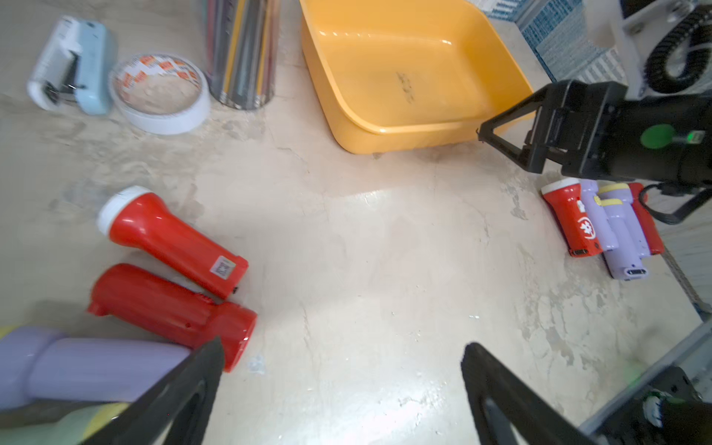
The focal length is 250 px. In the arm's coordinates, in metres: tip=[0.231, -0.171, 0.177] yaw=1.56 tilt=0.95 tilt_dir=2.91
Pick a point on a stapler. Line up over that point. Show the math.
Stapler: pixel (78, 58)
Spot straight below the gripper: (294, 349)
Gap right in the image ≈ -0.248 m
Gap up in the image ≈ 0.253 m
Image right, in the arm's axes = (cos(yaw), sin(yaw)) = (cos(1.56), sin(1.56)) = (0.011, 1.000)
Image up, in the arm's axes = (-sin(yaw), cos(yaw)) = (-1.000, 0.011)
Move = gap right × image right + gap up × image up = -0.248 × (0.011, 1.000) + 0.253 × (-1.000, 0.011) = (-0.256, -0.245) m
New position = tip + move = (0.231, -0.171) + (-0.256, -0.245) = (-0.025, -0.416) m
Distance to move = √((-0.256)² + (-0.245)²) = 0.354 m
Lined up before moving (within 0.02 m)? 0.354 ≥ 0.02, so no
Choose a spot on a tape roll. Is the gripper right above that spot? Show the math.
Tape roll: pixel (132, 71)
Spot straight below the gripper: (294, 349)
Gap right in the image ≈ -0.204 m
Gap up in the image ≈ 0.260 m
Image right, in the arm's axes = (cos(yaw), sin(yaw)) = (cos(1.56), sin(1.56)) = (0.011, 1.000)
Image up, in the arm's axes = (-sin(yaw), cos(yaw)) = (-1.000, 0.011)
Move = gap right × image right + gap up × image up = -0.204 × (0.011, 1.000) + 0.260 × (-1.000, 0.011) = (-0.262, -0.201) m
New position = tip + move = (0.231, -0.171) + (-0.262, -0.201) = (-0.031, -0.372) m
Distance to move = √((-0.262)² + (-0.201)²) = 0.330 m
Lined up (within 0.02 m)? 0.330 ≥ 0.02, so no
